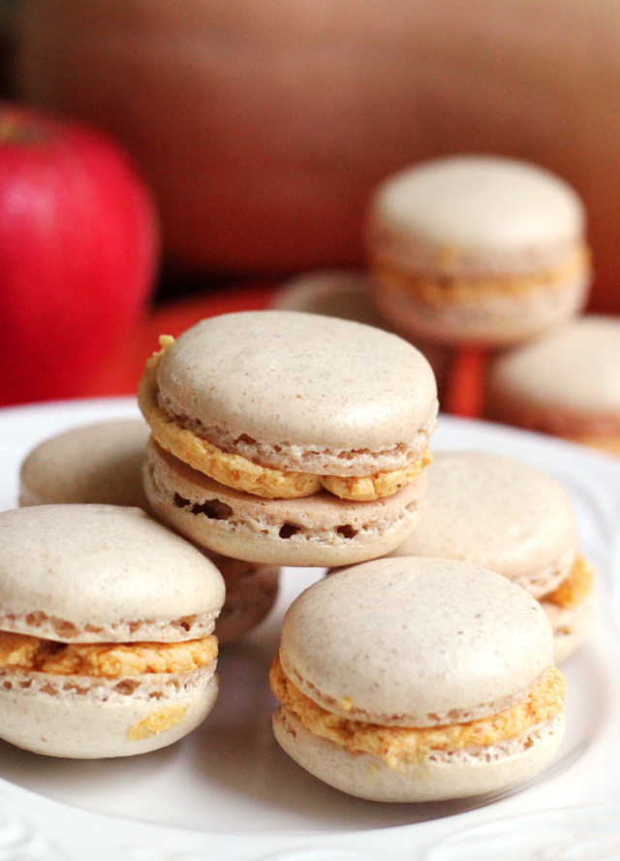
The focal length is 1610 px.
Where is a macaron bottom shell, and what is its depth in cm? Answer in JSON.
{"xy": [420, 772], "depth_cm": 22.4}
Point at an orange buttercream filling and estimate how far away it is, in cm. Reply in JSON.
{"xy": [423, 738], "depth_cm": 22.4}
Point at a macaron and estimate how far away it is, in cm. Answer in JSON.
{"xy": [294, 409], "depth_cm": 23.0}
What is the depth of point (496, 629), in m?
0.227
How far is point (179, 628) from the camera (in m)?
0.231
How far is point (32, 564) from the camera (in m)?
0.223
